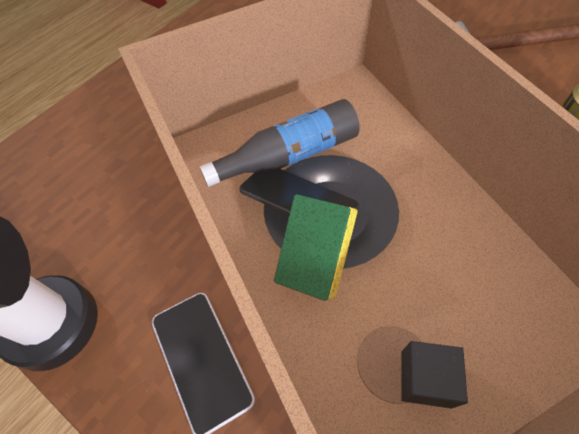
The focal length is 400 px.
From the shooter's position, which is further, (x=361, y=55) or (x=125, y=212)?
(x=361, y=55)

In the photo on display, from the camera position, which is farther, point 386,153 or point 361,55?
point 361,55

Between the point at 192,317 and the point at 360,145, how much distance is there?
1.186ft

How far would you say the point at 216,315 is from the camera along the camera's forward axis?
1.631ft

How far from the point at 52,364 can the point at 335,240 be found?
1.168 feet

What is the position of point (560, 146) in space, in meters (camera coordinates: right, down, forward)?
(0.298, -0.077, 0.436)

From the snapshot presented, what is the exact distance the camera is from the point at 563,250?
492mm

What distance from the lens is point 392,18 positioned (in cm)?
60.0

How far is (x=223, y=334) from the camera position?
0.477 meters

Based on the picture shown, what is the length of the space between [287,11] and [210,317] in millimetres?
438

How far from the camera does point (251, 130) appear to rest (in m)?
0.653

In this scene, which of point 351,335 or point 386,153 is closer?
point 351,335

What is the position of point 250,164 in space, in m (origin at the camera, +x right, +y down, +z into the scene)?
(-0.054, -0.072, 0.539)

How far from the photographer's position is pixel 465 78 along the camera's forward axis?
518 millimetres

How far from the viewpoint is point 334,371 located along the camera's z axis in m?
0.455

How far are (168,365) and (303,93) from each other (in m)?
0.483

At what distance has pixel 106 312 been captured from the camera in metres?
0.504
